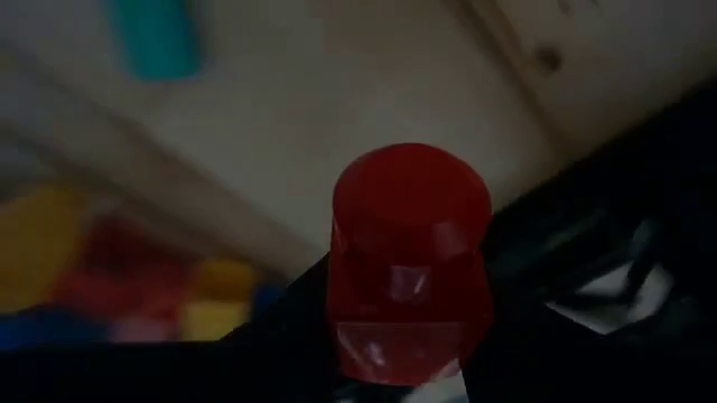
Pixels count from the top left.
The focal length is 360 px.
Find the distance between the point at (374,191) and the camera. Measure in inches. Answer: 2.6
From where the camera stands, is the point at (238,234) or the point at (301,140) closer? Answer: point at (301,140)
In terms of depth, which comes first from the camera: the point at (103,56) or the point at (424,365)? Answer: point at (424,365)
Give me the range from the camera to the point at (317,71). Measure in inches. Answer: 6.0
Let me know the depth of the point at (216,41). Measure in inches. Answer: 5.6
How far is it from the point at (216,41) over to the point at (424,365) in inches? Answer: 5.4
